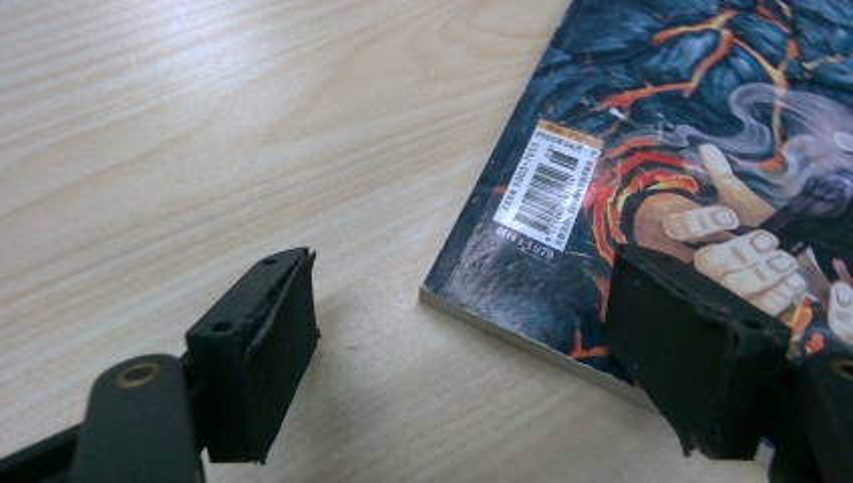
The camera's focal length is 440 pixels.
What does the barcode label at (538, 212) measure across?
Measured across, the barcode label at (538, 212) comes to 1.7 centimetres.
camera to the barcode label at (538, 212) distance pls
Measured from the camera, the barcode label at (538, 212) is 10.2 centimetres away.
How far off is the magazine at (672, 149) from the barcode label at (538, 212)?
The barcode label at (538, 212) and the magazine at (672, 149) sit about 4.5 centimetres from each other.
